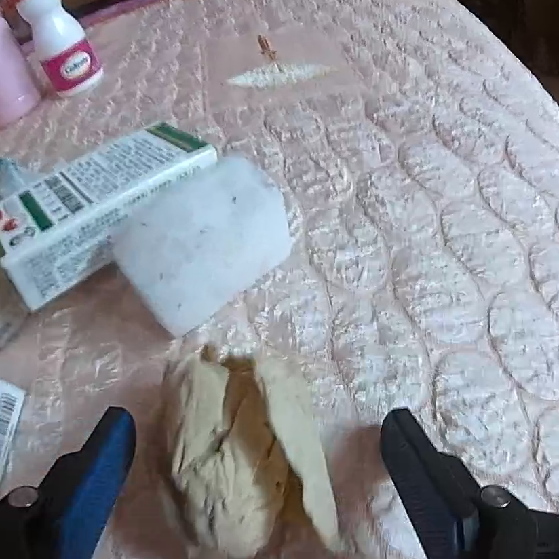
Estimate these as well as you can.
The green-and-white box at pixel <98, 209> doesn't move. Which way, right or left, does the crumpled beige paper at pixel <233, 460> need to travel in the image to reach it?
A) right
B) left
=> B
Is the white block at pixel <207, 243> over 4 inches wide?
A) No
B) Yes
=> A
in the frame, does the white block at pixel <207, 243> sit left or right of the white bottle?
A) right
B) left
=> A
